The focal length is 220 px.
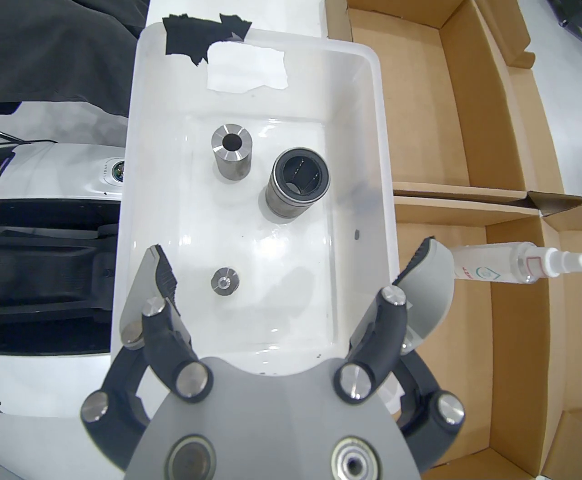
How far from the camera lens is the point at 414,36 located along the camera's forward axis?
320mm

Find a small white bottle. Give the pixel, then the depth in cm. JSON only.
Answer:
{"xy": [501, 267], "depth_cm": 19.5}

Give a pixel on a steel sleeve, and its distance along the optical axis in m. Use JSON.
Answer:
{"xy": [232, 152], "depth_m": 0.202}

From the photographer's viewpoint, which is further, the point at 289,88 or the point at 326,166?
the point at 289,88

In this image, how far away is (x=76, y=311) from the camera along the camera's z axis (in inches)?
19.09

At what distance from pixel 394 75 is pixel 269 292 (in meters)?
0.35

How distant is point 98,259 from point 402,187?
0.63 m

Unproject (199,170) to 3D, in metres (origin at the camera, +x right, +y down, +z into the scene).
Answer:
(-0.096, -0.067, 0.245)

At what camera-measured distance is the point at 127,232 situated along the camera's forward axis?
0.442 feet

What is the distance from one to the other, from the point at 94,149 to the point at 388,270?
60.7cm

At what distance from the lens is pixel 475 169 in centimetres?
28.9

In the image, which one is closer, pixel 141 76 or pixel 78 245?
pixel 141 76

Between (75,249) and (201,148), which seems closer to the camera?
(201,148)

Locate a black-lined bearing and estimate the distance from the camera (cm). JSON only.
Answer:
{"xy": [294, 181], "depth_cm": 23.7}

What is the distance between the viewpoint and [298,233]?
25.4 centimetres

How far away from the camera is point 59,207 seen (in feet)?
1.43

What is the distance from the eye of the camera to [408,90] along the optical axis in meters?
0.30

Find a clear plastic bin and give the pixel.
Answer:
(381, 135)

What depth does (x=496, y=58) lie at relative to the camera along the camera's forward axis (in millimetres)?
259

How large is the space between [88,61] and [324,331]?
0.55m

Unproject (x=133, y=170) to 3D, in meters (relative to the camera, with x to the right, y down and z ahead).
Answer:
(-0.099, -0.039, 0.141)
